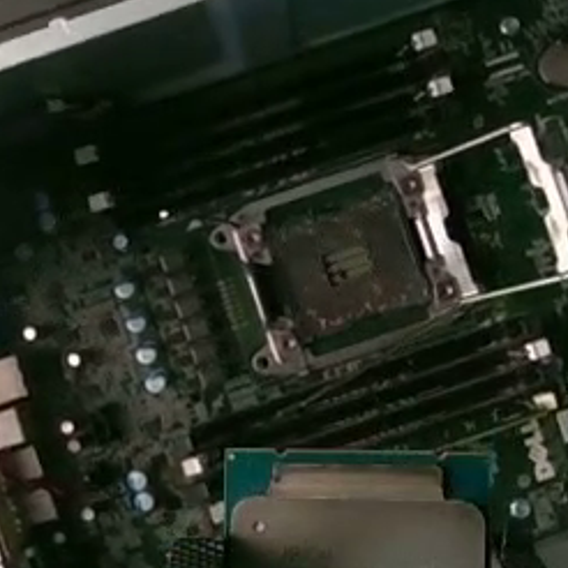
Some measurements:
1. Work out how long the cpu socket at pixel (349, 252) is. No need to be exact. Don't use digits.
one hundred thirty-five millimetres
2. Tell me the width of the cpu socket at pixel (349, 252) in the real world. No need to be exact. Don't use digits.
seventy millimetres
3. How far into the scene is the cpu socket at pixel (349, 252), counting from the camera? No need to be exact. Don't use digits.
three hundred eighty-nine millimetres
